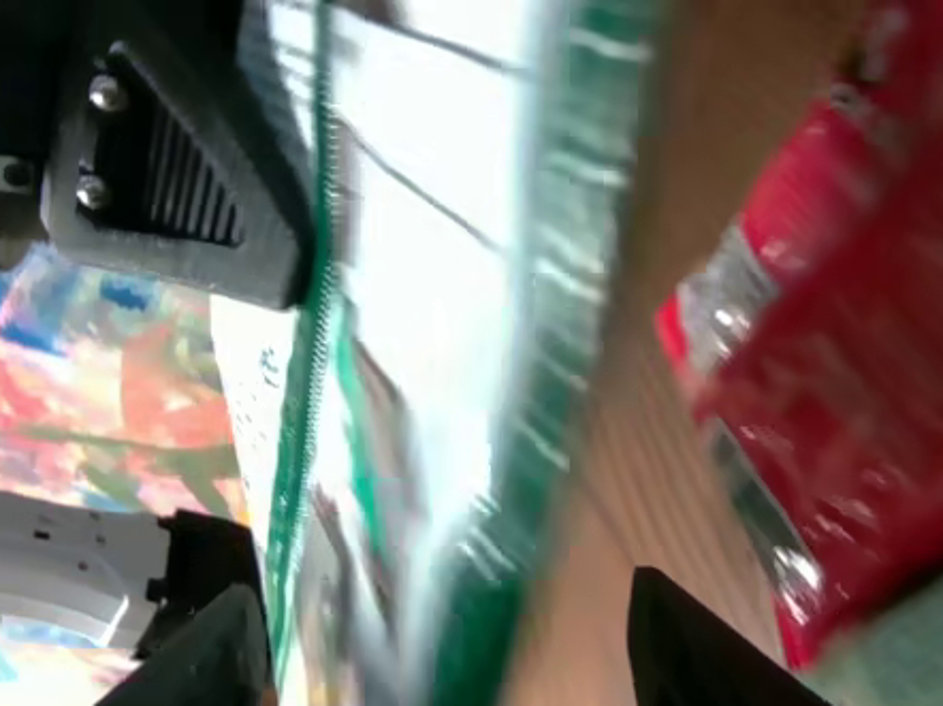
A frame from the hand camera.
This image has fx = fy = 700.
how far should the hand go to the side and up or down to be in front of the package at (x=905, y=402)
Round it.
Right: 9 centimetres and up: 1 centimetre
If I'm looking through this camera, how far away is the package at (x=905, y=402)? Round it.
13 centimetres
